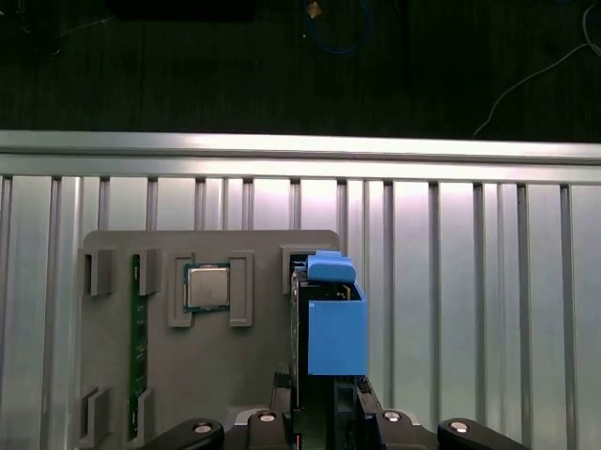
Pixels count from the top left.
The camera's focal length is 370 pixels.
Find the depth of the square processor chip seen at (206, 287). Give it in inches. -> 11 in
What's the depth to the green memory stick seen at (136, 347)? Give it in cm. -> 27 cm
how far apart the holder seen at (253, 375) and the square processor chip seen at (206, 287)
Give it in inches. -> 3 in
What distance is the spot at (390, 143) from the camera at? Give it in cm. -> 32 cm
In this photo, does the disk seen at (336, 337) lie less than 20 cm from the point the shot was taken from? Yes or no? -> Yes
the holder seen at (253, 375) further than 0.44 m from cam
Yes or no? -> No
